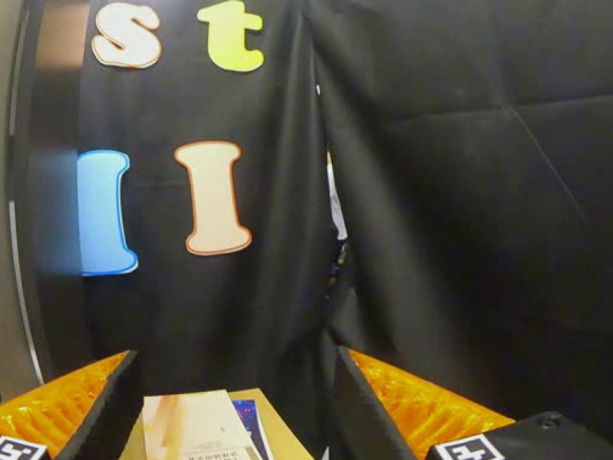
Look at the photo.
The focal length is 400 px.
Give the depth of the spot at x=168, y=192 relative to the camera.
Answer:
Roughly 892mm
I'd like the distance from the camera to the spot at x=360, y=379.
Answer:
Roughly 129mm
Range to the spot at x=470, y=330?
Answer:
Roughly 706mm
